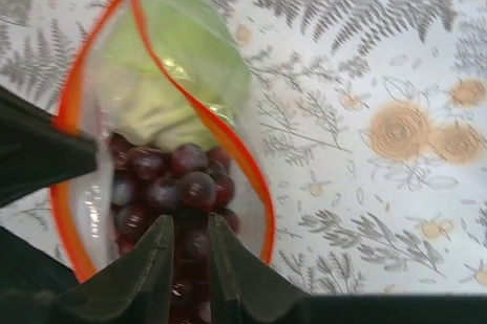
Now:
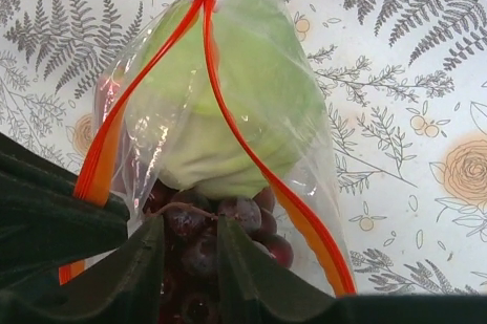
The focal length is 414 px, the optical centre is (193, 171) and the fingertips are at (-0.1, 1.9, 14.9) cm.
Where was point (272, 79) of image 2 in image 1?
[202, 47]
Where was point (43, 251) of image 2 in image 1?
[33, 171]
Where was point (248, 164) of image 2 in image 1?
[189, 114]
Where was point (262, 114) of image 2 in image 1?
[196, 73]
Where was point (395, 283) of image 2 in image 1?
[345, 237]
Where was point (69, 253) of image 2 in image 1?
[53, 174]
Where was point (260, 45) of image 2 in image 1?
[188, 21]
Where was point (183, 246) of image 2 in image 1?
[145, 184]
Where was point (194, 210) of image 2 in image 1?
[152, 154]
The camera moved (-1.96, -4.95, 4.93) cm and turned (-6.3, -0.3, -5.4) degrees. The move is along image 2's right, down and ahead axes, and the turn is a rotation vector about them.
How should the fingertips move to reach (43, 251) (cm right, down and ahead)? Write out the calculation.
Match in image 1: (33, 171)
Lens distortion: small
Corrected for the turn = (33, 171) rotated by (6.3, 0.3, 5.4) degrees = (37, 110)
Disparity in y = 110 − 251 = -141 px
Pixels from centre = 110 − 171 = -61 px
Depth = (focal length × move down − pixels from centre × move ahead) ÷ disparity = (414 × (-4.95) − (-61) × 4.93) ÷ (-141) = (-2049.3 − (-300.73)) ÷ (-141) = -1748.57 ÷ (-141) = 12.4 cm
Right of the camera = (x − centre x) × depth ÷ focal length = (43 − 193) × 12.4 ÷ 414 = -4.5 cm
Down from the camera = (y − centre y) × depth ÷ focal length = (251 − 171) × 12.4 ÷ 414 = 2.4 cm
From the fingertips = (right, down, depth) − fingertips = (-4.5, 2.4, 12.4) − (-0.1, 1.9, 14.9) = (-4.4, 0.5, -2.5) cm
Between the fingers? maybe
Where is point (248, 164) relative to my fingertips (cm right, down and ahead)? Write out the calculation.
Match in image 1: (189, 114)
Lens distortion: small
Corrected for the turn = (189, 114) rotated by (6.3, 0.3, 5.4) degrees = (199, 67)
Disparity in y = 67 − 164 = -97 px
Pixels from centre = 67 − 171 = -104 px
Depth = (focal length × move down − pixels from centre × move ahead) ÷ disparity = (414 × (-4.95) − (-104) × 4.93) ÷ (-97) = (-2049.3 − (-512.72)) ÷ (-97) = -1536.58 ÷ (-97) = 15.8 cm
Right of the camera = (x − centre x) × depth ÷ focal length = (248 − 193) × 15.8 ÷ 414 = 2.1 cm
Down from the camera = (y − centre y) × depth ÷ focal length = (164 − 171) × 15.8 ÷ 414 = -0.3 cm
From the fingertips = (right, down, depth) − fingertips = (2.1, -0.3, 15.8) − (-0.1, 1.9, 14.9) = (2.2, -2.2, 0.9) cm
Between the fingers? no
